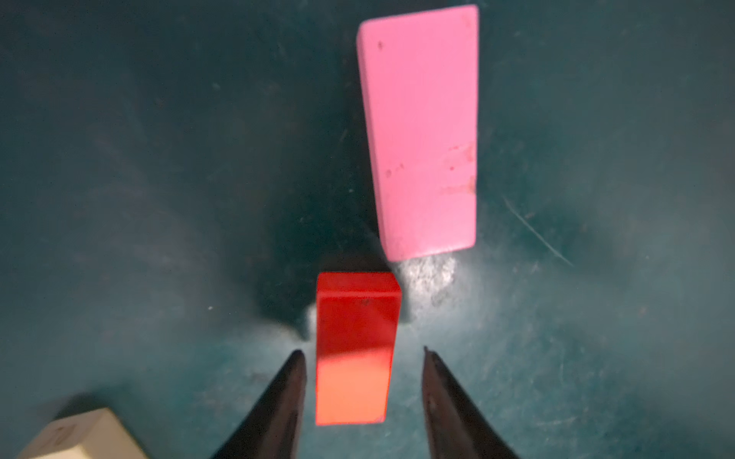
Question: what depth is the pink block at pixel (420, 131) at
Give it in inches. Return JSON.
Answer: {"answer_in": 2.5}

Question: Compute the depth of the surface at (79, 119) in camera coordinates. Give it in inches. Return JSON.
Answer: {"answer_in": 2.8}

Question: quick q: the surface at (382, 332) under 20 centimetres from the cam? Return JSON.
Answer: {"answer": true}

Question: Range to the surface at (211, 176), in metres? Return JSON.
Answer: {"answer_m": 0.078}

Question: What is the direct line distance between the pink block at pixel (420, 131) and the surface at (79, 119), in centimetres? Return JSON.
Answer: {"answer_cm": 9.3}

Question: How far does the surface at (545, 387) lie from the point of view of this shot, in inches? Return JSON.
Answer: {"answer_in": 4.8}

